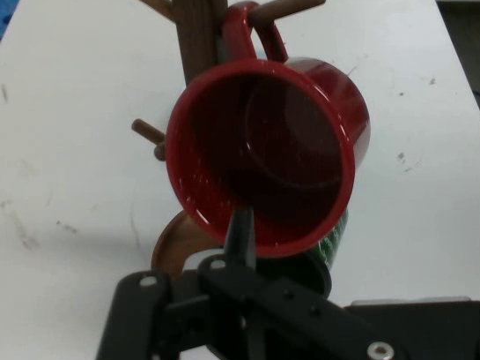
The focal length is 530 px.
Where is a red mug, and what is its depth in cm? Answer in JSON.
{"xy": [269, 135], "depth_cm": 34.4}
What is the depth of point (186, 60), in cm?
28.1
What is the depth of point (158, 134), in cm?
36.0
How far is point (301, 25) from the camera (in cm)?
73.5
